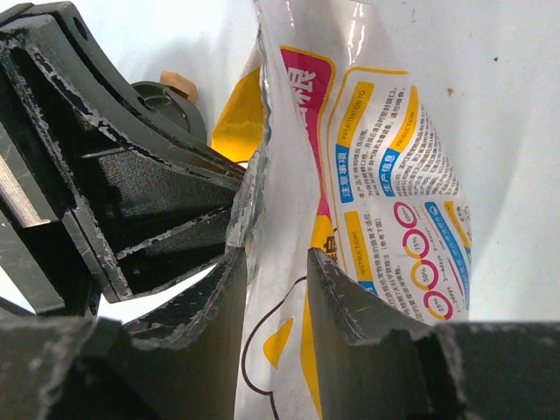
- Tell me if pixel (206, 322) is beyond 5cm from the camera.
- Yes.
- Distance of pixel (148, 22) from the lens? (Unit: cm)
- 48.5cm.
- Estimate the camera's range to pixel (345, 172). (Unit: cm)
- 20.7cm.
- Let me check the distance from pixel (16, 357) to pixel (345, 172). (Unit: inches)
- 7.3in.
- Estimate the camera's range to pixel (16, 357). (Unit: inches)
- 1.3in.
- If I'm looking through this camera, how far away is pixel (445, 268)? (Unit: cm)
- 21.6cm.
